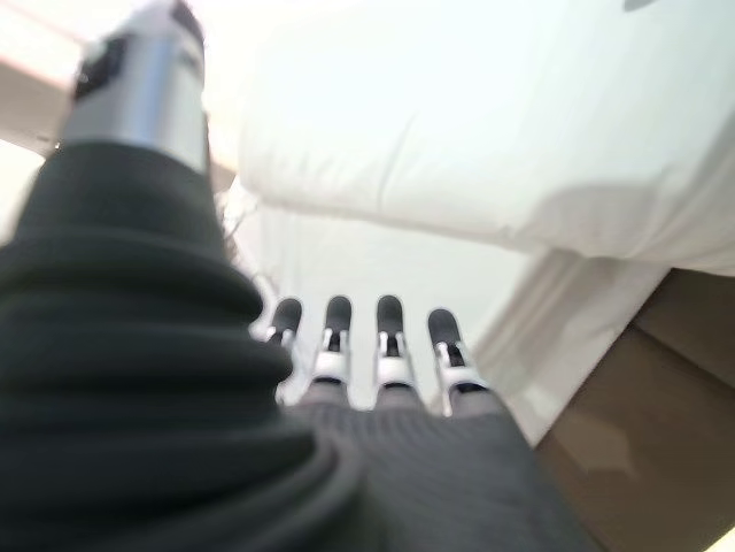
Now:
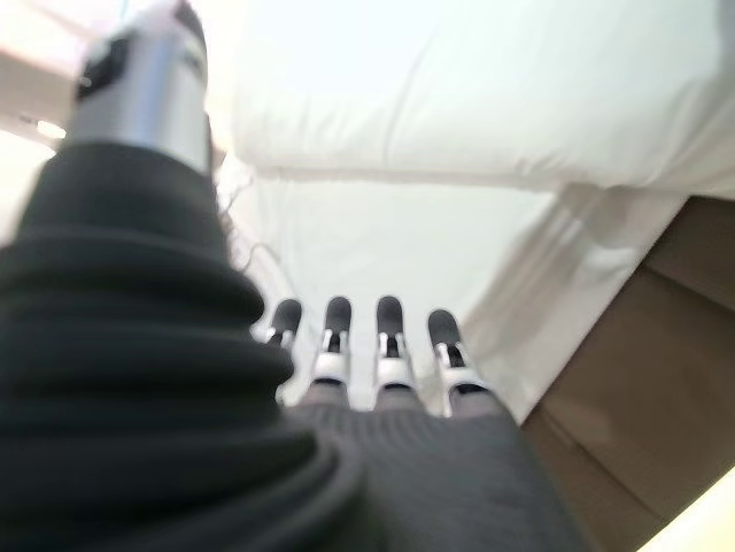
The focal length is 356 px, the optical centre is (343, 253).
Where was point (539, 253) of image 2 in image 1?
[528, 309]
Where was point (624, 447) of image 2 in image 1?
[613, 511]
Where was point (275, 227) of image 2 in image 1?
[276, 256]
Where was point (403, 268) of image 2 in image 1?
hidden
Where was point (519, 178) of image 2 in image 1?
[506, 239]
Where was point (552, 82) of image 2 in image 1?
[536, 153]
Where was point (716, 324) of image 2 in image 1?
[705, 391]
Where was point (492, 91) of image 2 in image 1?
[479, 155]
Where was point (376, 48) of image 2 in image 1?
[373, 100]
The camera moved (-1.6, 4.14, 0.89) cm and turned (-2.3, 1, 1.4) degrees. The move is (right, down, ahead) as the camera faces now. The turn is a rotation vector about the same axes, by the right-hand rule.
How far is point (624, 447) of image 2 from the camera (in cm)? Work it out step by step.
In image 1: (613, 511)
Lens distortion: too large to triangulate
Depth by eye ≈ 39.1 cm
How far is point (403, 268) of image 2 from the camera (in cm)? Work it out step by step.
In image 1: hidden, so can't triangulate
Depth by eye ≈ 48.7 cm
